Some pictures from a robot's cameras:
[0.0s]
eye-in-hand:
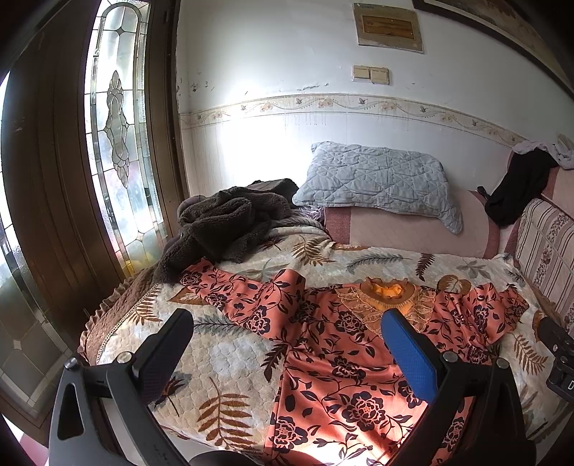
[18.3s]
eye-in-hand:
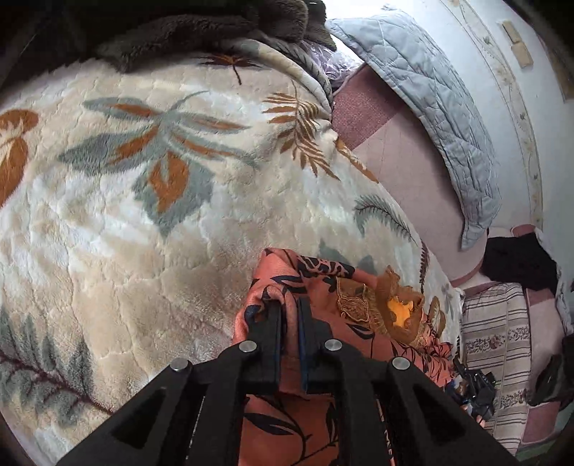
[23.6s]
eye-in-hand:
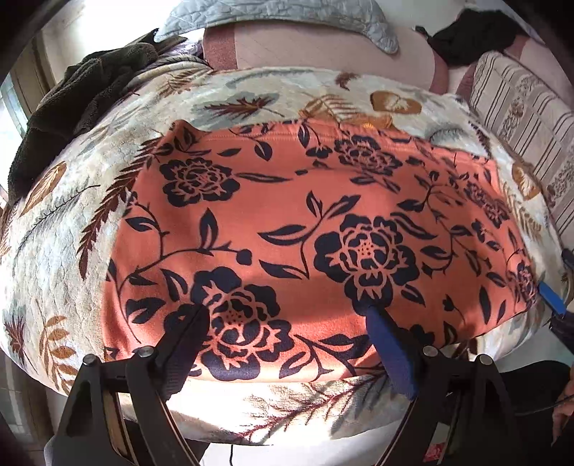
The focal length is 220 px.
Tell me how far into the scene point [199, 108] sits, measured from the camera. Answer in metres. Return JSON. {"answer_m": 0.298}
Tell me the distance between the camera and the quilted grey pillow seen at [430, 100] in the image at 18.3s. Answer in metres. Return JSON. {"answer_m": 0.247}
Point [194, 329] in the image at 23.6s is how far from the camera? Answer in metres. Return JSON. {"answer_m": 0.092}
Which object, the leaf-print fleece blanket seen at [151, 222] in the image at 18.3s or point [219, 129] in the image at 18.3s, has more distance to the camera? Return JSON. {"answer": "point [219, 129] in the image at 18.3s"}
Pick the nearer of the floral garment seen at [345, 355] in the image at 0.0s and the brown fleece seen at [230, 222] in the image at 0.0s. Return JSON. {"answer": "floral garment"}
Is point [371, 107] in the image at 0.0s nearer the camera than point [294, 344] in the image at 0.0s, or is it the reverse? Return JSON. {"answer": "point [294, 344] in the image at 0.0s"}
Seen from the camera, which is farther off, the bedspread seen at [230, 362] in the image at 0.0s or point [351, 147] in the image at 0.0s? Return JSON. {"answer": "point [351, 147] in the image at 0.0s"}
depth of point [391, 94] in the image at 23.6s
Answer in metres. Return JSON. {"answer_m": 0.381}
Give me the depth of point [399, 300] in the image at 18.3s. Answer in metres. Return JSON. {"answer_m": 0.276}
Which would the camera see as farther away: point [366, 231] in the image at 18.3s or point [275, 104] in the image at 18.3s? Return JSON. {"answer": "point [366, 231] in the image at 18.3s"}
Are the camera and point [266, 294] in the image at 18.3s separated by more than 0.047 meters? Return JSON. {"answer": true}
